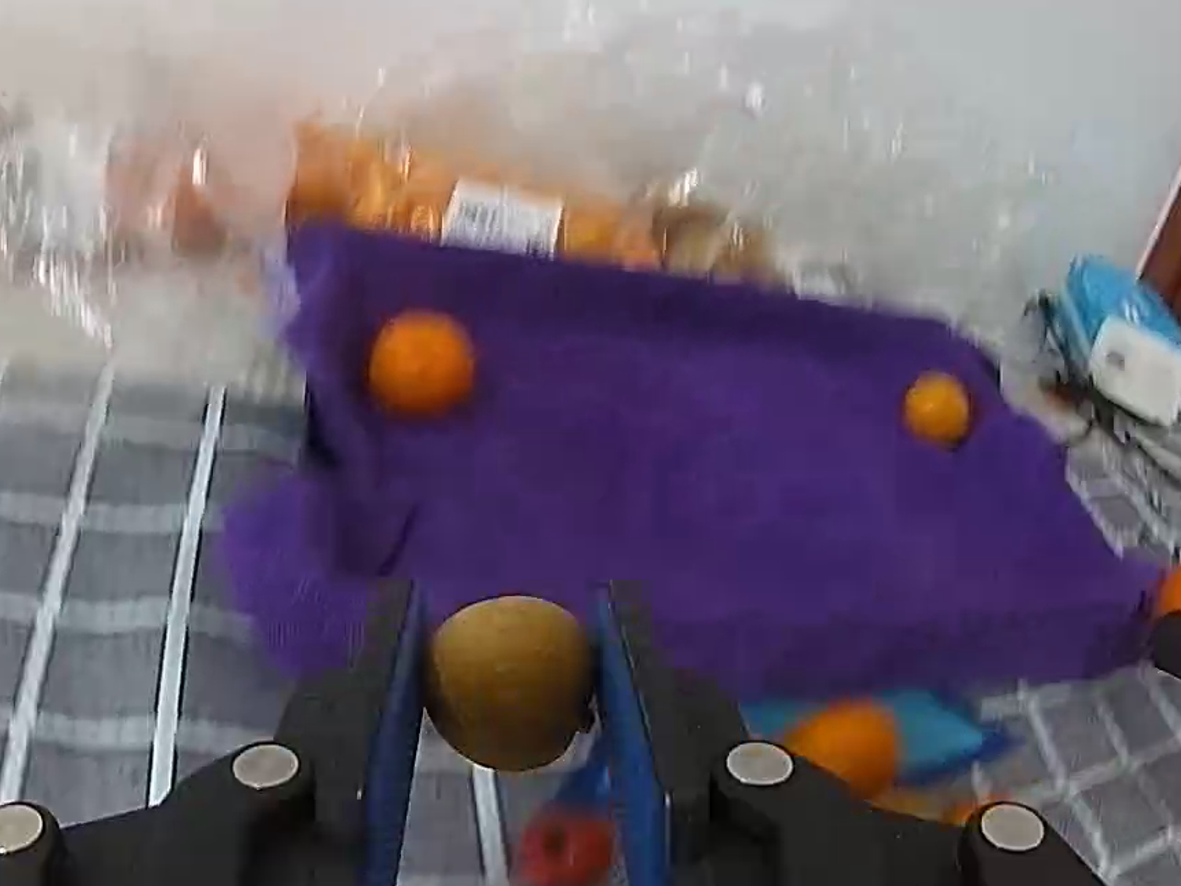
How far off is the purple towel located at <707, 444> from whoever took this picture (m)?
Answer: That's 0.344 meters.
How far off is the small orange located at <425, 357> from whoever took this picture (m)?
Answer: That's 0.308 meters.
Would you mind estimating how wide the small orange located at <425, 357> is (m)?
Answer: The small orange located at <425, 357>: about 0.039 meters.
